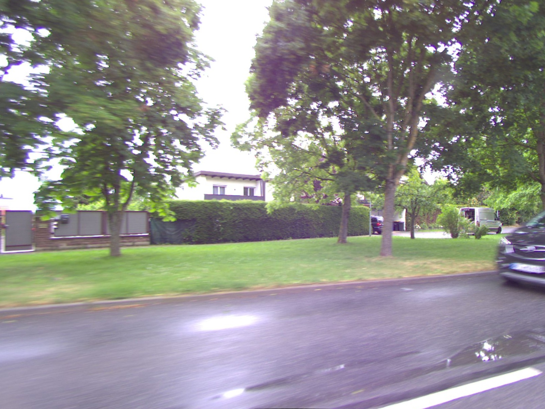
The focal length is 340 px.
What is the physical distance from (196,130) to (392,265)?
8.22m

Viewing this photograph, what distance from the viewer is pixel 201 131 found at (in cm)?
1226

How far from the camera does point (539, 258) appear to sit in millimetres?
6191

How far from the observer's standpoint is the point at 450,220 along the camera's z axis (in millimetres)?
22807

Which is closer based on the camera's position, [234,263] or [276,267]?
[276,267]

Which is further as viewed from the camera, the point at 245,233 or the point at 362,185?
the point at 245,233

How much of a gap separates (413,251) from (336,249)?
2.79 meters

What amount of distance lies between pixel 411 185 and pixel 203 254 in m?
13.7

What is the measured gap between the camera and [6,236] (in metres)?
16.0

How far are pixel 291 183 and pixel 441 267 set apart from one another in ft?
41.5

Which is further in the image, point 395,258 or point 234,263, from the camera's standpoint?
point 395,258

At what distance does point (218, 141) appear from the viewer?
12.3 m

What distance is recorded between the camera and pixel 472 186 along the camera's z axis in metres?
15.5

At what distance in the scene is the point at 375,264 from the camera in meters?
8.16

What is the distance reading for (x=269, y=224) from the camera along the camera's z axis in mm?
23072

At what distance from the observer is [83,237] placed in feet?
57.9

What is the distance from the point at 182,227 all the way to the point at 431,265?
15034 mm

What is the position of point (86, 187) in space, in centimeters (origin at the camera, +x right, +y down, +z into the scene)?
(-679, -58, 1275)

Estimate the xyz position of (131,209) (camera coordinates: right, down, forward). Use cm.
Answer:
(-778, 27, 1917)

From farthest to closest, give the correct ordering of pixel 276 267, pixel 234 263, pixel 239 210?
1. pixel 239 210
2. pixel 234 263
3. pixel 276 267

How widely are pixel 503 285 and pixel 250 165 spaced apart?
1448 centimetres

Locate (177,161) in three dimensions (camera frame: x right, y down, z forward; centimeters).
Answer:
(-425, -187, 1543)

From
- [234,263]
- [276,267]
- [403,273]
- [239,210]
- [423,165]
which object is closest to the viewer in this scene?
[403,273]
